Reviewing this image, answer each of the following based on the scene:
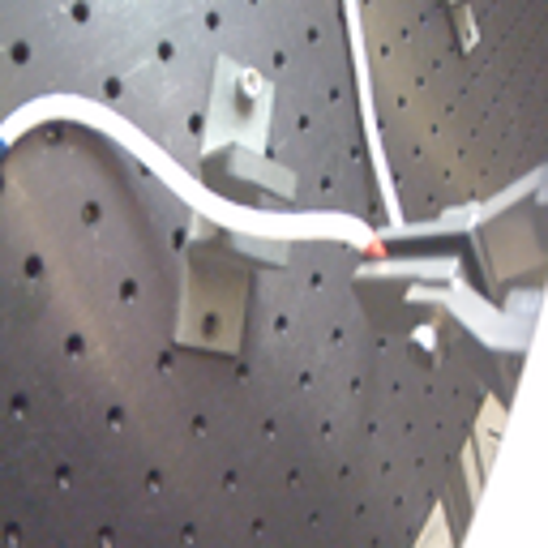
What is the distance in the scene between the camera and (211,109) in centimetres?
16.3

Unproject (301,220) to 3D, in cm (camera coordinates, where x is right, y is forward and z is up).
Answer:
(0.7, 12.8, 1.2)

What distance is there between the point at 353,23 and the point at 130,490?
0.613 ft

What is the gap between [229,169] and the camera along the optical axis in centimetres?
14.2

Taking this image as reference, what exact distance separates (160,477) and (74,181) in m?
0.085

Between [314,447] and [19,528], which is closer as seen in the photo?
[19,528]

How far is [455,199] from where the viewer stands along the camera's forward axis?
0.275 meters

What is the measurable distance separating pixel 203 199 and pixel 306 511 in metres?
0.125

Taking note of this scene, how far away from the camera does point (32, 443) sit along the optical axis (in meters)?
0.128

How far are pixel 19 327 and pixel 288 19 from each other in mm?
145

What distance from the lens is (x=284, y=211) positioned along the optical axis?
18.9 centimetres

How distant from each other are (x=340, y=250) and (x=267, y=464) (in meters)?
0.081

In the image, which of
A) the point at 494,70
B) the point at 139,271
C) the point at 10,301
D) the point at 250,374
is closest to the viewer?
the point at 10,301

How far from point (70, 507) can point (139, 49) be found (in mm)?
123

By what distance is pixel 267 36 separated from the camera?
18.2 cm

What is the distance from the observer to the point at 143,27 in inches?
5.85

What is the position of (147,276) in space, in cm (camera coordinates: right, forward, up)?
(-4.5, 15.3, 0.0)

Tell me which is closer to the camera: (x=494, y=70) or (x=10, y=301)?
(x=10, y=301)

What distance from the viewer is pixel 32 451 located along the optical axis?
0.418ft

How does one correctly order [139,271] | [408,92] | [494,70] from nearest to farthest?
[139,271] → [408,92] → [494,70]

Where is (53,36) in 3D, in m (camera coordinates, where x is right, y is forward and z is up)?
(-0.074, 0.129, 0.060)

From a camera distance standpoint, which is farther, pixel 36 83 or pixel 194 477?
pixel 194 477

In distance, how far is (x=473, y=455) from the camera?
1.100 feet
